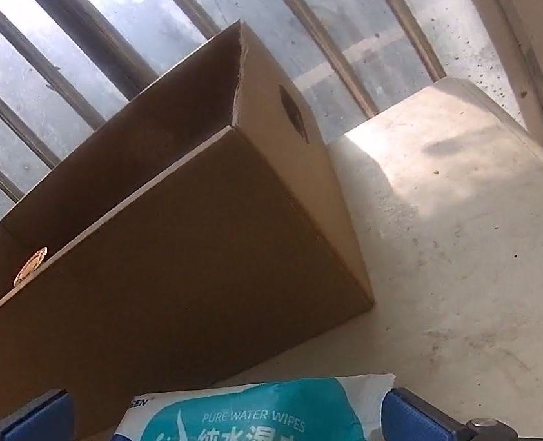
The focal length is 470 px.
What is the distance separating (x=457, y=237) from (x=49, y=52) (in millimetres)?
678

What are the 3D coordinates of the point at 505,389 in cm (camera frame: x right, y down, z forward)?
(9.0, 6.1, 15.9)

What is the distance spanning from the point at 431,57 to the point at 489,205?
47.8 centimetres

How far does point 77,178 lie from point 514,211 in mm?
418

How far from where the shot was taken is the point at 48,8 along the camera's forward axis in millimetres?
661

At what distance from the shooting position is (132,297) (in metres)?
0.223

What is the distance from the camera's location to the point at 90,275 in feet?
0.707

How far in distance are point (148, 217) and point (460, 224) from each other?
15.5 cm

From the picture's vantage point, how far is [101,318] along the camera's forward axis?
0.230 meters

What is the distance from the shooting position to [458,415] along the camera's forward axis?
163mm

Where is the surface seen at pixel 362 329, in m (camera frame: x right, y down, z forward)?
(0.045, 0.052, 0.229)

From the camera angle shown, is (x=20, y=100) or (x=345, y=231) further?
(x=20, y=100)

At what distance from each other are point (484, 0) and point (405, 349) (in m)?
0.585

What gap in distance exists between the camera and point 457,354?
18.5cm

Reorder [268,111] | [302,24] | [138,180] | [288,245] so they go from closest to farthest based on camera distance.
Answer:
[288,245] < [268,111] < [138,180] < [302,24]

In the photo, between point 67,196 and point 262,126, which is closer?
point 262,126

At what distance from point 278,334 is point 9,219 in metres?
0.408

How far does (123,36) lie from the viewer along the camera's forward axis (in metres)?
0.691

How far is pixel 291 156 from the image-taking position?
23.3 centimetres

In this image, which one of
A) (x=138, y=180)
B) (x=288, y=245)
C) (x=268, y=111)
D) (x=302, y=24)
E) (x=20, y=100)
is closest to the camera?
(x=288, y=245)

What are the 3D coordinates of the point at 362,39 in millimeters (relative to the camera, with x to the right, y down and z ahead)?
(133, -263, 654)

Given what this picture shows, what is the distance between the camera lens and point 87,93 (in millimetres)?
710

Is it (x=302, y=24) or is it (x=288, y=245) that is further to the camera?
(x=302, y=24)
